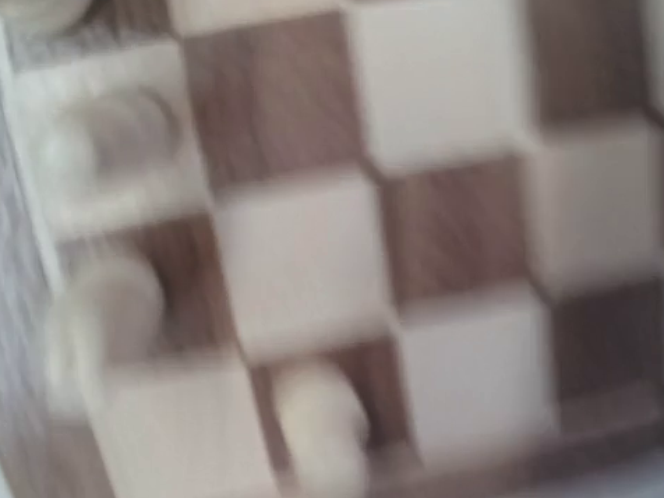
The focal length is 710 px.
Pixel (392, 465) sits 14cm from the camera.
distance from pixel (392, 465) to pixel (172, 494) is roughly 5cm
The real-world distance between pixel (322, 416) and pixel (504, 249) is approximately 5cm.
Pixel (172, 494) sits 14cm from the camera.
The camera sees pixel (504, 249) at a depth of 13cm.
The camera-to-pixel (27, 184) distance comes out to 12cm.
